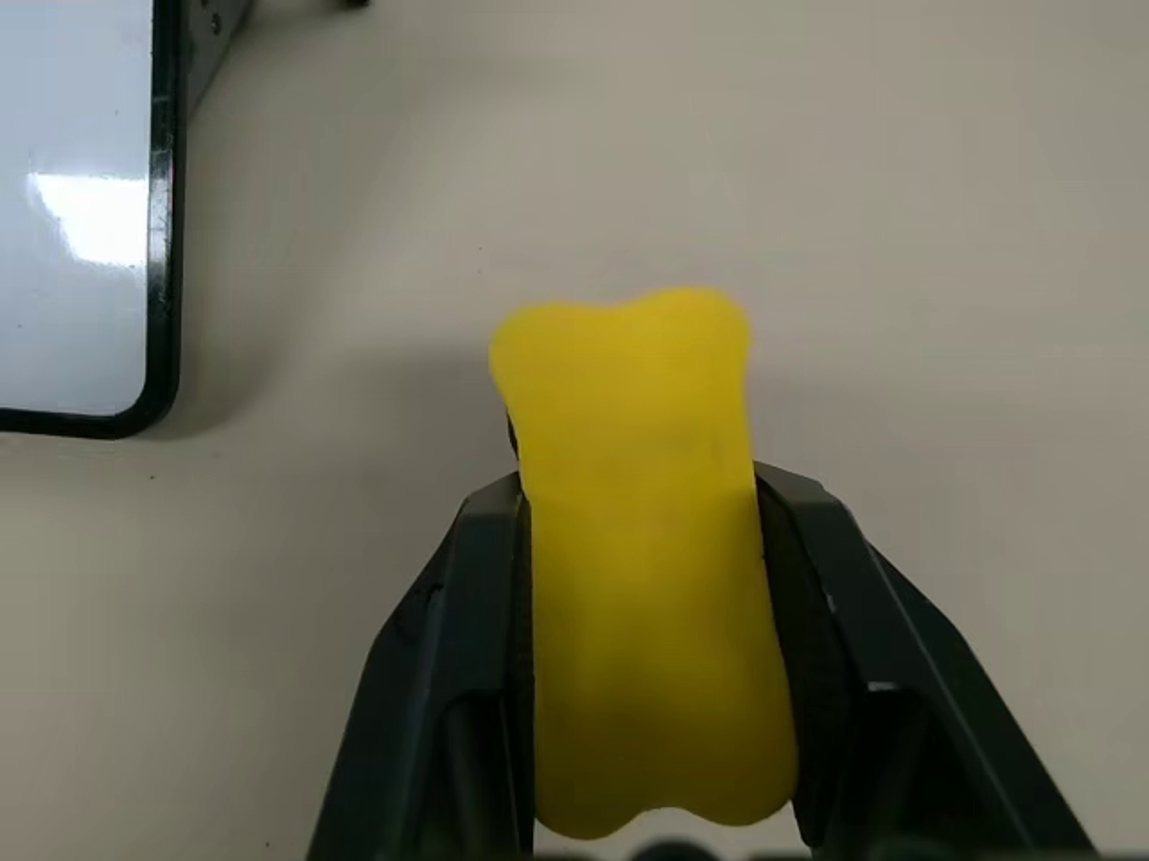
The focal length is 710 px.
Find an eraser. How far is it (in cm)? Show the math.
Location: (649, 576)
Edge pixels: (617, 304), (670, 805)
Size in the image = sqrt((670 - 617)^2 + (805 - 304)^2) = 504 px
Real size ≈ 6.3 cm
Distance = focal length * real size / size in the image = 710 * 6.3 / 504 = 8.9 cm
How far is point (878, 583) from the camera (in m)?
0.067
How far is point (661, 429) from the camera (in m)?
0.091
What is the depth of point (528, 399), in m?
0.093
